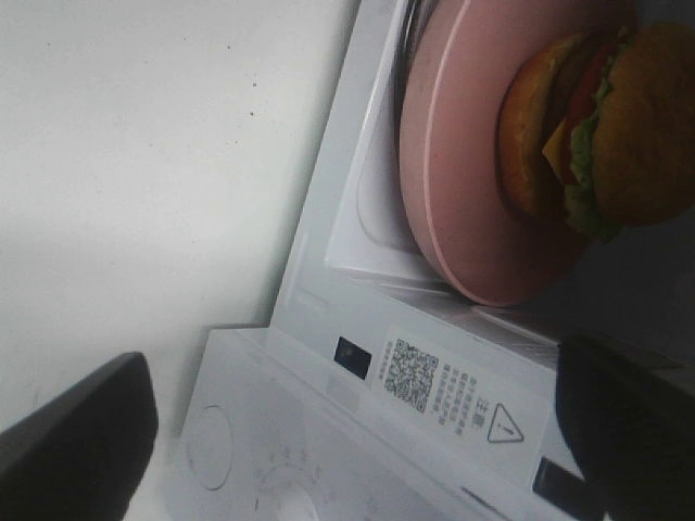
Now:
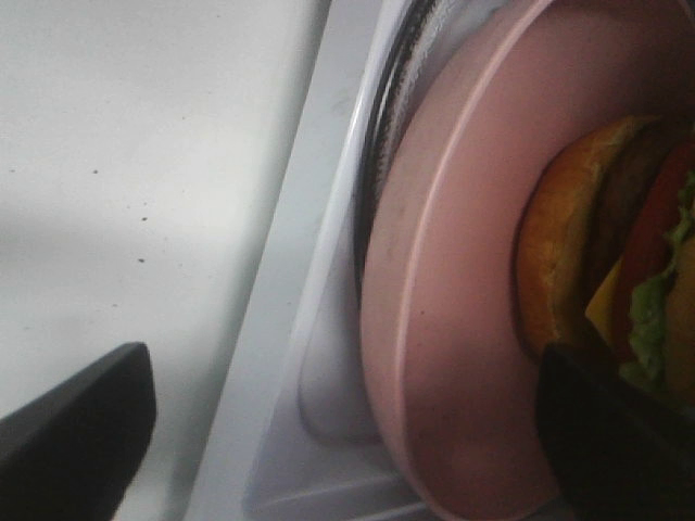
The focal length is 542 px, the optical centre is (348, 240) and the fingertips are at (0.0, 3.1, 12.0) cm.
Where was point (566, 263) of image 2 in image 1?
[531, 125]
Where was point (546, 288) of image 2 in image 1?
[518, 143]
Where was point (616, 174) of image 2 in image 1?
[566, 65]
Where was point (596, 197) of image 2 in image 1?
[552, 82]
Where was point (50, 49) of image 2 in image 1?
out of view
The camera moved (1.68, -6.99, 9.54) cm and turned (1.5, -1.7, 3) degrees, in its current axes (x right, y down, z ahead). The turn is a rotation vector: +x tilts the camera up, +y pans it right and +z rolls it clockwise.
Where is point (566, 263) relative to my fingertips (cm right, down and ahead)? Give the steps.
Match in image 1: (531, 125)
Lens distortion: small
Corrected for the turn = (531, 125) rotated by (-1.5, 1.7, -3) degrees = (542, 129)
Disparity in y = 129 - 263 = -134 px
Pixels from centre = 129 - 240 = -111 px
Depth = (focal length * move down - pixels from centre * move ahead) / disparity = (542 * (-6.99) - (-111) * 9.54) / (-134) = (-3788.58 - (-1058.94)) / (-134) = -2729.64 / (-134) = 20.4 cm
Right of the camera = (x - centre x) * depth / focal length = (566 - 348) * 20.4 / 542 = 8.2 cm
Down from the camera = (y - centre y) * depth / focal length = (263 - 240) * 20.4 / 542 = 0.9 cm
Offset = (right, down, depth) - fingertips = (8.2, 0.9, 20.4) - (0.0, 3.1, 12.0) = (8.2, -2.2, 8.4) cm
Between the fingers? no
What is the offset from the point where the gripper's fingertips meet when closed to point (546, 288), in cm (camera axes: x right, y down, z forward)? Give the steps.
Match in image 1: (518, 143)
Lens distortion: small
Corrected for the turn = (518, 143) rotated by (-1.5, 1.7, -3) degrees = (530, 147)
Disparity in y = 147 - 288 = -141 px
Pixels from centre = 147 - 240 = -93 px
Depth = (focal length * move down - pixels from centre * move ahead) / disparity = (542 * (-6.99) - (-93) * 9.54) / (-141) = (-3788.58 - (-887.22)) / (-141) = -2901.36 / (-141) = 20.6 cm
Right of the camera = (x - centre x) * depth / focal length = (546 - 348) * 20.6 / 542 = 7.5 cm
Down from the camera = (y - centre y) * depth / focal length = (288 - 240) * 20.6 / 542 = 1.8 cm
Offset = (right, down, depth) - fingertips = (7.5, 1.8, 20.6) - (0.0, 3.1, 12.0) = (7.5, -1.3, 8.6) cm
Between the fingers? no
